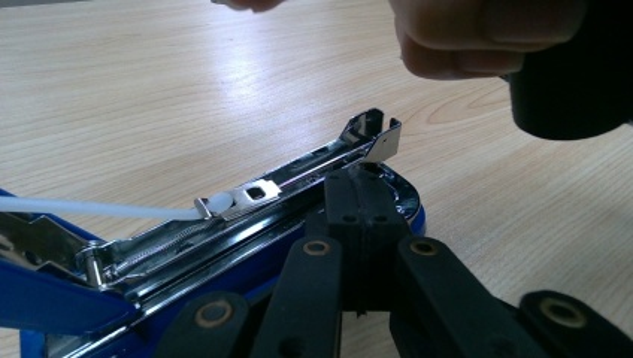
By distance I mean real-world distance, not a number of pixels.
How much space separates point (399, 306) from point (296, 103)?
16.6cm

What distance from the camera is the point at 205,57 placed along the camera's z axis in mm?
276

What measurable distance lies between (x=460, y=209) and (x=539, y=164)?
63mm

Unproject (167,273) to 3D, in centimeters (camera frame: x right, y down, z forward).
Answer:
(-3.6, 2.3, 7.8)

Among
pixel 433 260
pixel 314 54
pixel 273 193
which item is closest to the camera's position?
pixel 433 260

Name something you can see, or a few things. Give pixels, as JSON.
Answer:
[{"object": "white pusher rod", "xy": [90, 208]}]

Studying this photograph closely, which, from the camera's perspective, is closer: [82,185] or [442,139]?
[82,185]

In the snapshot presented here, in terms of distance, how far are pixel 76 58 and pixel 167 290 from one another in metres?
0.286

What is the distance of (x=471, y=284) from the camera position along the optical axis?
56mm

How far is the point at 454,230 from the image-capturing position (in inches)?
5.21

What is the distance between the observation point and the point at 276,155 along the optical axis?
170 mm

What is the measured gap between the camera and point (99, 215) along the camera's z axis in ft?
0.443

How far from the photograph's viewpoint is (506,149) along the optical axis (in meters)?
0.178

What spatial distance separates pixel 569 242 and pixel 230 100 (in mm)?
198

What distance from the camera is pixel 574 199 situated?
0.484ft

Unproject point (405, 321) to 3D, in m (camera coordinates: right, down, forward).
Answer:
(0.019, 0.030, 0.068)

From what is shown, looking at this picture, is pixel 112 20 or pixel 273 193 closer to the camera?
pixel 273 193

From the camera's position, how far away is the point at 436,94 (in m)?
0.228
